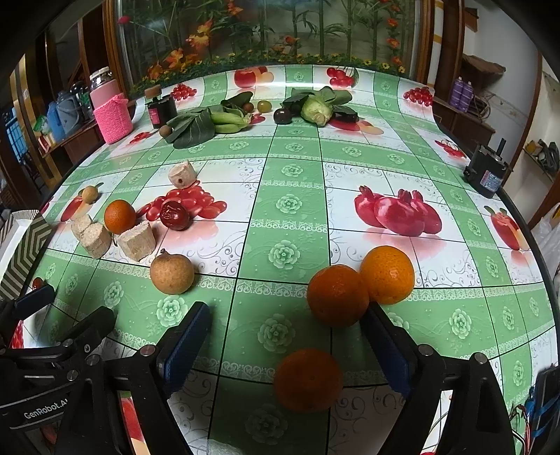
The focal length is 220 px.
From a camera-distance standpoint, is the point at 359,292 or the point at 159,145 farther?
the point at 159,145

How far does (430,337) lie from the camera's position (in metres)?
0.102

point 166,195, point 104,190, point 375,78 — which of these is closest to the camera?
point 166,195

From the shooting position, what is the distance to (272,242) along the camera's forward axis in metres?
0.148

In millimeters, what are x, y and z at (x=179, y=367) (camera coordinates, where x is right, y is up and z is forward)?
(-41, -47, 69)

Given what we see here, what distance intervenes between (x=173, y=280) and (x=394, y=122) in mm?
429

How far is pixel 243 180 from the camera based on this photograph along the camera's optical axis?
0.628 feet

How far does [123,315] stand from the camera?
0.373 ft

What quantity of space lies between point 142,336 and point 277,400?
88 millimetres

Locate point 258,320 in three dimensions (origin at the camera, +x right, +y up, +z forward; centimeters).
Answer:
(-1.3, -4.0, 11.5)

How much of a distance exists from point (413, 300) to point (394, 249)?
4.0 cm

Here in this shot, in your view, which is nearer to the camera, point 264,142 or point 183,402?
point 183,402

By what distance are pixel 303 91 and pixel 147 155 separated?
0.263 m

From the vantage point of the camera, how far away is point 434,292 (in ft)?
0.395

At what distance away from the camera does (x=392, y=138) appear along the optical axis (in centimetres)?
26.3

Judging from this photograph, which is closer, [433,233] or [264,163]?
[433,233]

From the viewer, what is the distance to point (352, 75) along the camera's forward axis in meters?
0.332

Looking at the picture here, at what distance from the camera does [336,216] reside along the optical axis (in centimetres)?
16.2

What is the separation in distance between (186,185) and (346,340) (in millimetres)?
186

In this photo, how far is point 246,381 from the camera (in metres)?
0.095

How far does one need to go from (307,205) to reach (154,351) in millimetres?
144

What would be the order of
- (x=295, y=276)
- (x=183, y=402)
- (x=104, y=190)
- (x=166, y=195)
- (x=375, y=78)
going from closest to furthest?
1. (x=183, y=402)
2. (x=295, y=276)
3. (x=166, y=195)
4. (x=104, y=190)
5. (x=375, y=78)

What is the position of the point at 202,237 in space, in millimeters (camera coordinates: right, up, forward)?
(-58, 9, 152)
